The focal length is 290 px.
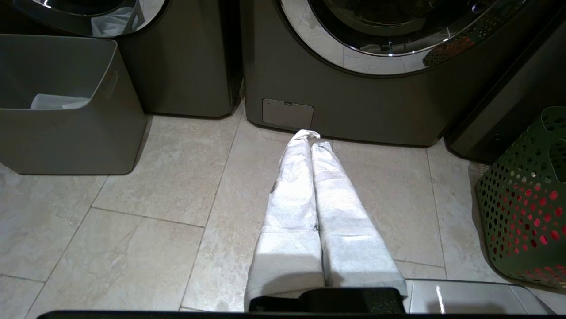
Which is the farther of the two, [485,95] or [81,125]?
[485,95]

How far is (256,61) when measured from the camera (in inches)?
30.52

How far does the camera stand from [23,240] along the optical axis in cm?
73.6

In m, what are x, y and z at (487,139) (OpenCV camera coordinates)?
(0.635, -0.067, 0.889)

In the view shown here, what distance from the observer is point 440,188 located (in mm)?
914

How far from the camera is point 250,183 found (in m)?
0.88

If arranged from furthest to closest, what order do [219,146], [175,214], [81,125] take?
1. [219,146]
2. [175,214]
3. [81,125]

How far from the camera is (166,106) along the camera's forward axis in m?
0.95

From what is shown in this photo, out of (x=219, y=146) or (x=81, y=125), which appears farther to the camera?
(x=219, y=146)

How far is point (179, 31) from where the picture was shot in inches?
28.64

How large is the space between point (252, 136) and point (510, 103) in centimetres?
75.4

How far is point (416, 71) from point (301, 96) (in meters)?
0.31

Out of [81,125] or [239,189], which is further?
[239,189]

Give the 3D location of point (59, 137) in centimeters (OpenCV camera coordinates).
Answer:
(-54.1, -5.7, 69.5)

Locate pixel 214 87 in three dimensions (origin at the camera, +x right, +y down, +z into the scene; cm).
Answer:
(-20.8, -22.4, 88.3)

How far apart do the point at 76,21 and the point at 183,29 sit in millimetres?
274

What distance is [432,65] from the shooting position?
71.0 centimetres

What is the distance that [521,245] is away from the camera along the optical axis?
0.67 m

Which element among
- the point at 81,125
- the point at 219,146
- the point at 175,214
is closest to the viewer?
the point at 81,125

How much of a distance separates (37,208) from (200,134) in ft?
1.61

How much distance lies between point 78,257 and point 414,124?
3.297ft

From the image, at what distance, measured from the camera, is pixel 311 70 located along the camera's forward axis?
766 millimetres

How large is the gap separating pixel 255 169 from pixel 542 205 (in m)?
0.72
